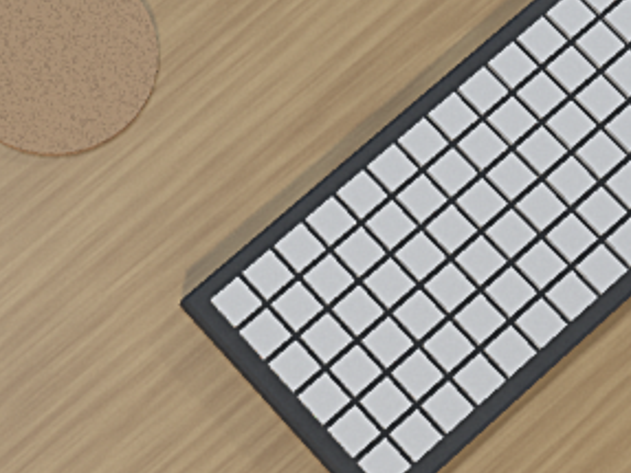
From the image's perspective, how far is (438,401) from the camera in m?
0.783

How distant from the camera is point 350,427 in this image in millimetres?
775

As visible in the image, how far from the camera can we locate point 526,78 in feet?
2.730

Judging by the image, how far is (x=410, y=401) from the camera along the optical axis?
30.89 inches
